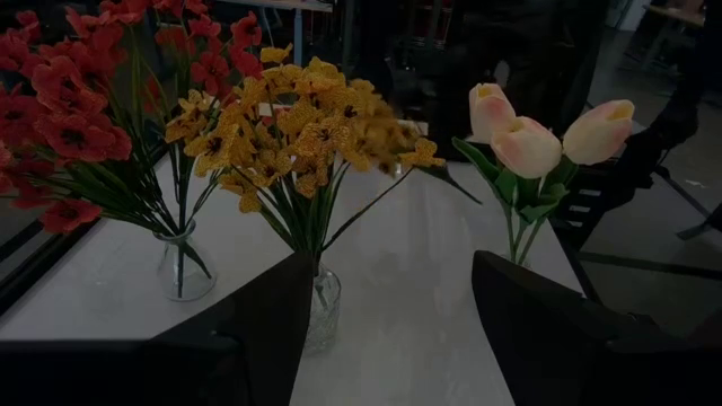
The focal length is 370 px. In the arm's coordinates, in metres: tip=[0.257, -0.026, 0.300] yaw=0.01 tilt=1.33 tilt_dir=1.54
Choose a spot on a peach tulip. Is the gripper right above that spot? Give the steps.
Peach tulip: at (600, 130)
Spot straight below the gripper: below the picture
Gap right in the picture ≈ 0.133 m
Gap up in the picture ≈ 0.127 m
Picture right, in the arm's axes = (cos(yaw), sin(yaw)) = (cos(0.01), sin(0.01)) = (1.000, 0.010)
Picture up, in the arm's axes = (-sin(yaw), cos(yaw)) = (-0.010, 1.000)
Move = gap right × picture right + gap up × picture up = 0.133 × (1.000, 0.010) + 0.127 × (-0.010, 1.000) = (0.132, 0.128) m
New position = tip + move = (0.257, -0.026) + (0.132, 0.128) = (0.389, 0.102) m
Length of the move = √(0.132² + 0.128²) = 0.184 m
Lined up (within 0.02 m)? 0.184 ≥ 0.02, so no
